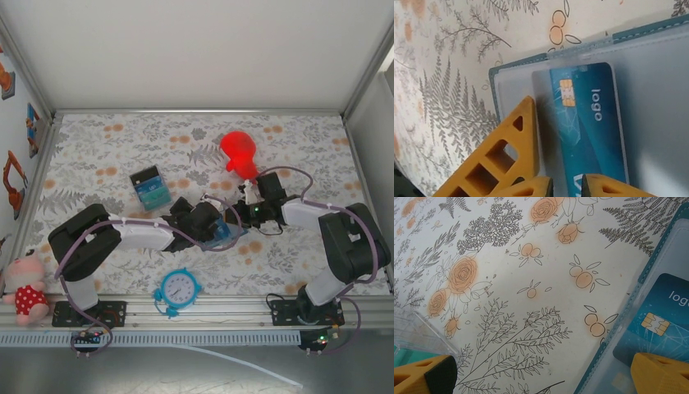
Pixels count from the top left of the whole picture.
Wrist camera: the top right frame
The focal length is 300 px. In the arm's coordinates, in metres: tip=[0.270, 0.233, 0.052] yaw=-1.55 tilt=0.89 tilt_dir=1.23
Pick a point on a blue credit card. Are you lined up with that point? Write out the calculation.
Blue credit card: pixel (588, 127)
Where the gripper would land if lowered vertically: (614, 168)
Gap right in the image ≈ -0.009 m
Gap up in the image ≈ 0.014 m
Image right, in the arm's axes = (cos(yaw), sin(yaw)) = (cos(-1.55), sin(-1.55)) = (0.021, -1.000)
Image up, in the arm's axes = (-sin(yaw), cos(yaw)) = (1.000, 0.021)
Move = gap right × image right + gap up × image up = -0.009 × (0.021, -1.000) + 0.014 × (1.000, 0.021) = (0.014, 0.009) m
Goal = tip + move = (0.270, 0.233) + (0.014, 0.009) = (0.284, 0.242) m
Length of the move = √(0.014² + 0.009²) = 0.017 m
Lined up (within 0.02 m)? 0.017 < 0.02, so yes
